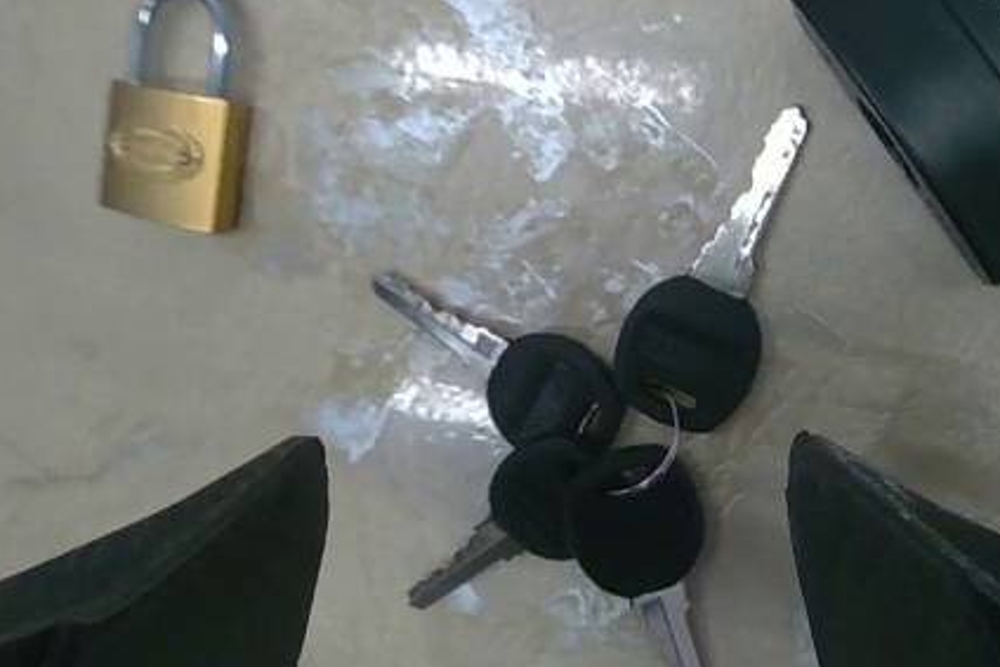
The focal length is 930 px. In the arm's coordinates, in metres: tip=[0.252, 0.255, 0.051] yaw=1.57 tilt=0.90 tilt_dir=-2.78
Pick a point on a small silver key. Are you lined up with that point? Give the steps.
Small silver key: pixel (663, 609)
Where the gripper would land if lowered straight down: (638, 426)
Offset right in the picture ~ 0.005 m
Offset up in the picture ~ -0.038 m
Picture right, in the arm's axes = (cos(yaw), sin(yaw)) = (cos(1.57), sin(1.57)) = (0.001, 1.000)
Picture up, in the arm's axes = (-sin(yaw), cos(yaw)) = (-1.000, 0.001)
Move = offset right * picture right + offset up * picture up = 0.005 * (0.001, 1.000) + (-0.038) * (-1.000, 0.001) = (0.038, 0.005) m
Target = tip + move = (0.252, 0.255) + (0.038, 0.005) = (0.290, 0.260) m
Length of the move = sqrt(0.038**2 + 0.005**2) = 0.038 m
Lined up (within 0.02 m)? 0.038 >= 0.02, so no
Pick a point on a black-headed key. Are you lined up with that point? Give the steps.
Black-headed key: pixel (635, 526)
Where the gripper would land if lowered straight down: (638, 426)
Offset right in the picture ~ 0.003 m
Offset up in the picture ~ -0.019 m
Picture right, in the arm's axes = (cos(yaw), sin(yaw)) = (cos(1.57), sin(1.57)) = (0.001, 1.000)
Picture up, in the arm's axes = (-sin(yaw), cos(yaw)) = (-1.000, 0.001)
Move = offset right * picture right + offset up * picture up = 0.003 * (0.001, 1.000) + (-0.019) * (-1.000, 0.001) = (0.019, 0.003) m
Target = tip + move = (0.252, 0.255) + (0.019, 0.003) = (0.271, 0.258) m
Length of the move = sqrt(0.019**2 + 0.003**2) = 0.019 m
Lined up (within 0.02 m)? 0.019 < 0.02, so yes
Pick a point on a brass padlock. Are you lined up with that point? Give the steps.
Brass padlock: pixel (175, 144)
Where the gripper would land if lowered straight down: (638, 426)
Offset right in the picture ~ -0.108 m
Offset up in the picture ~ 0.061 m
Picture right, in the arm's axes = (cos(yaw), sin(yaw)) = (cos(1.57), sin(1.57)) = (0.001, 1.000)
Picture up, in the arm's axes = (-sin(yaw), cos(yaw)) = (-1.000, 0.001)
Move = offset right * picture right + offset up * picture up = -0.108 * (0.001, 1.000) + 0.061 * (-1.000, 0.001) = (-0.061, -0.108) m
Target = tip + move = (0.252, 0.255) + (-0.061, -0.108) = (0.191, 0.147) m
Length of the move = sqrt((-0.061)**2 + (-0.108)**2) = 0.124 m
Lined up (within 0.02 m)? 0.124 >= 0.02, so no
